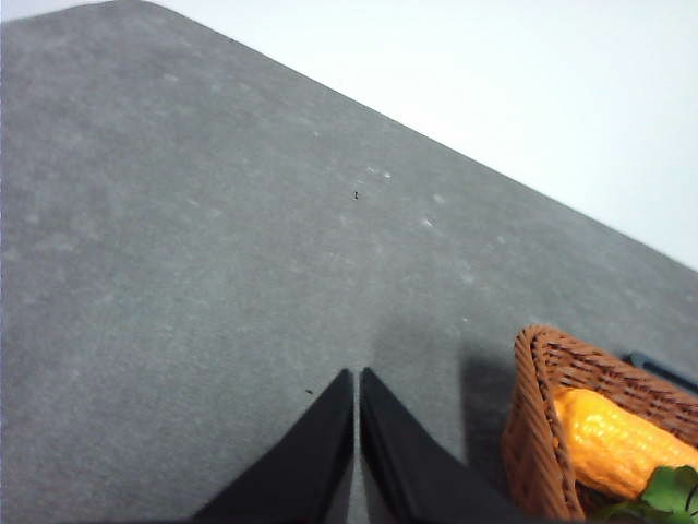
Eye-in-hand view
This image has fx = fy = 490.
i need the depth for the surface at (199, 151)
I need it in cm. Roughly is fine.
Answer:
In this image, the depth of the surface at (199, 151) is roughly 42 cm.
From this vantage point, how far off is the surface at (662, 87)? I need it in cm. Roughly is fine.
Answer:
The range from the camera to the surface at (662, 87) is 68 cm.
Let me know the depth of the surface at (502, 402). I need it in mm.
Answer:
From the viewpoint of this photo, the surface at (502, 402) is 340 mm away.
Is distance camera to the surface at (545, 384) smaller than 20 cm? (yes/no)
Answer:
no
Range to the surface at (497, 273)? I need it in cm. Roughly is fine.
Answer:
Relative to the camera, the surface at (497, 273) sits at a depth of 49 cm.
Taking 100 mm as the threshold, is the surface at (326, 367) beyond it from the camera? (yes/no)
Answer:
yes
